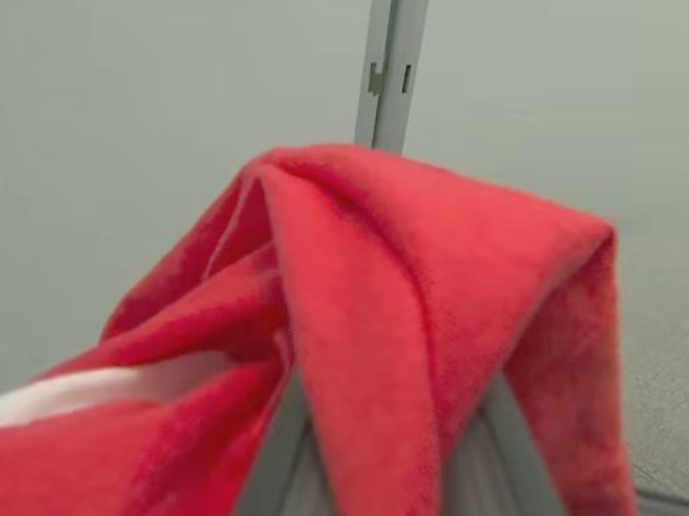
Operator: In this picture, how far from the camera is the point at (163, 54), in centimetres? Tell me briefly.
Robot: The point at (163, 54) appears at a camera distance of 60.1 centimetres.
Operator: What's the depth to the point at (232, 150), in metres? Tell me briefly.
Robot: The point at (232, 150) sits 0.688 metres from the camera.
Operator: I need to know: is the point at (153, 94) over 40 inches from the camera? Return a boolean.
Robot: False
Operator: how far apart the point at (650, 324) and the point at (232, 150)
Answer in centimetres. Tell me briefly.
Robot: Measured point to point, the point at (650, 324) and the point at (232, 150) are 43.4 centimetres apart.
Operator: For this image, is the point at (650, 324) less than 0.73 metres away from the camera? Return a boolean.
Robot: True
